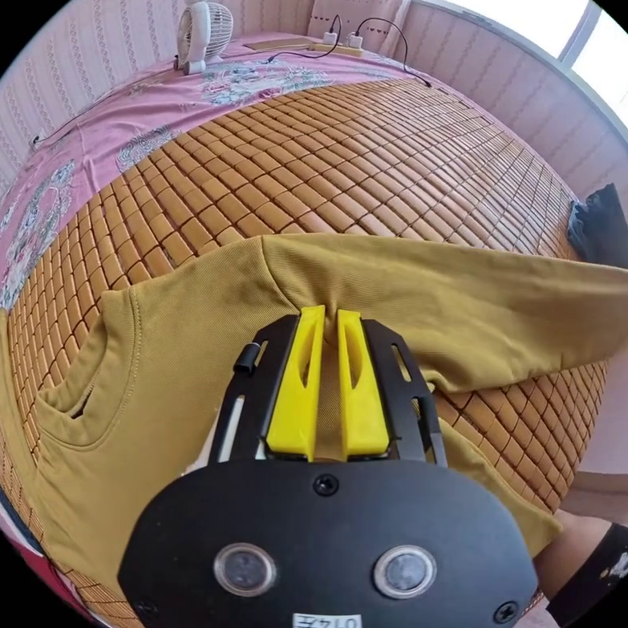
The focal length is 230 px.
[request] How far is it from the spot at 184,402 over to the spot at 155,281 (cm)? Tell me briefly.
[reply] About 11.1cm apart.
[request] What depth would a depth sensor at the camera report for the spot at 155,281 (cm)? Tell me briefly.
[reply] The spot at 155,281 sits about 18.1cm away.
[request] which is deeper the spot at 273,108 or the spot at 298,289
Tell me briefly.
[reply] The spot at 273,108 is the more distant one.
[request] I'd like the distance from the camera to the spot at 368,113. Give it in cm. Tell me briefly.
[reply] 32.5cm, roughly.
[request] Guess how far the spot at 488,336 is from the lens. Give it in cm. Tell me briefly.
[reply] Roughly 19.1cm.
